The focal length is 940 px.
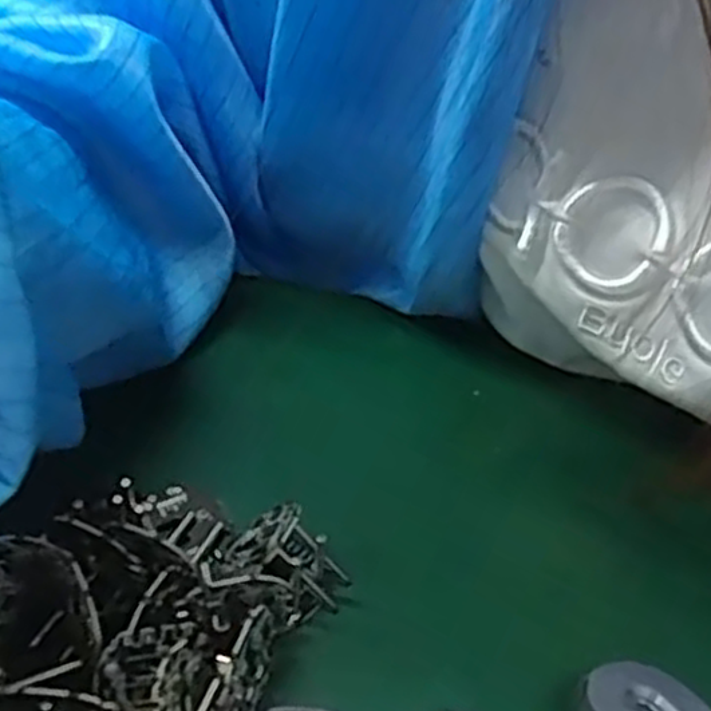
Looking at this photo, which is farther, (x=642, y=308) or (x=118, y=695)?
(x=642, y=308)

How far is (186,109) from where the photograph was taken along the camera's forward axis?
0.270 meters

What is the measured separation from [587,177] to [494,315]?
0.200 ft

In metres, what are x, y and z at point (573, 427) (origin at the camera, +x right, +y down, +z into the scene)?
(0.060, 0.020, 0.253)

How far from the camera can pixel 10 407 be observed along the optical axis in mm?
153

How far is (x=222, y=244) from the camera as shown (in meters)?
0.280

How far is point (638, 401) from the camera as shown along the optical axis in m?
0.249

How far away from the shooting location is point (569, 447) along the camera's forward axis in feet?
0.821

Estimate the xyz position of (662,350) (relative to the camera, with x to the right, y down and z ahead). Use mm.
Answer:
(75, -1, 223)

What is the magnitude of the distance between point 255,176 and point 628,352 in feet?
0.397

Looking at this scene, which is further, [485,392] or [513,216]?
[485,392]

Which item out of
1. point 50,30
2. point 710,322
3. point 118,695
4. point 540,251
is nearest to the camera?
point 118,695

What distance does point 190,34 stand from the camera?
256 mm

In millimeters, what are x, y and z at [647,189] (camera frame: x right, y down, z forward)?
(68, -38, 215)

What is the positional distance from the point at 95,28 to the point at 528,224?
0.123 meters

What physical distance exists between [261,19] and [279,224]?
0.065 meters

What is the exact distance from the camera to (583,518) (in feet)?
0.781

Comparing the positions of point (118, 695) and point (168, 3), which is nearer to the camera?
point (118, 695)

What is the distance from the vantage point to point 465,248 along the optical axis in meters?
0.247

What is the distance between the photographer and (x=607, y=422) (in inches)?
9.85

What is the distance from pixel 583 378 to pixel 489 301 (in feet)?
0.113

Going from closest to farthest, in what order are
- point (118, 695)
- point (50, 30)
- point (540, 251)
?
1. point (118, 695)
2. point (540, 251)
3. point (50, 30)
